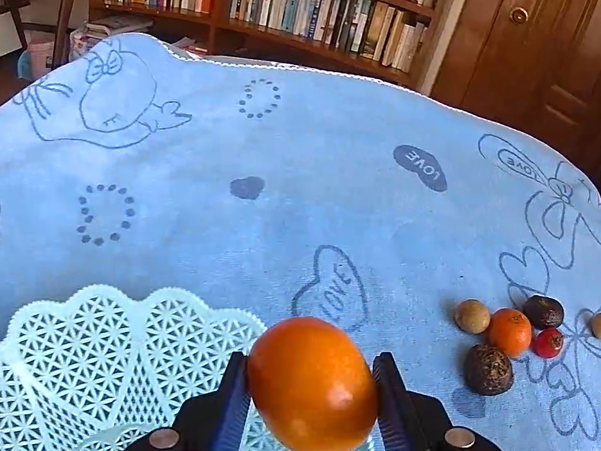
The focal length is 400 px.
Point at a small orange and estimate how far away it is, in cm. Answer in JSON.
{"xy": [311, 382], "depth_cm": 10.3}
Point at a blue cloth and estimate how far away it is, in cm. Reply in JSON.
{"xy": [364, 204], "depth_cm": 36.5}
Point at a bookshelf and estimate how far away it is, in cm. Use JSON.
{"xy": [257, 2], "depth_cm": 128.1}
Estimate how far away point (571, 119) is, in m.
1.21
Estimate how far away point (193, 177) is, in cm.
33.7
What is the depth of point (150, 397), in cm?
20.1
